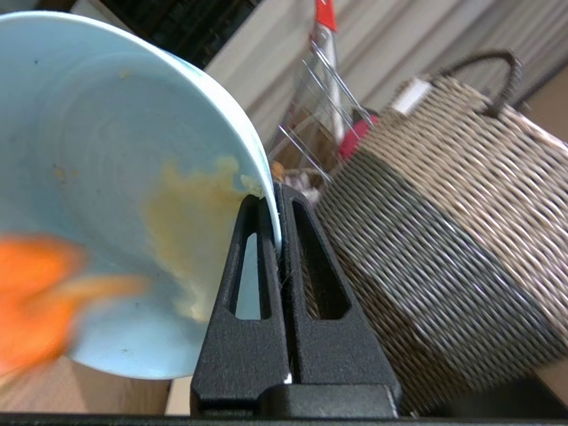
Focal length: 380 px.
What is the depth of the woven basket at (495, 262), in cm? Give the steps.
Physical size ≈ 38.0 cm
Opposite edges: (423, 97), (541, 365)
Size in the image = sqrt((541 - 423)^2 + (365 - 97)^2) = 293 px
Distance = focal length * physical size / size in the image = 380 * 38.0 / 293 = 49.3 cm
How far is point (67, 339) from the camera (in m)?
0.144
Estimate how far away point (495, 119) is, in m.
0.461
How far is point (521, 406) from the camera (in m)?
0.690
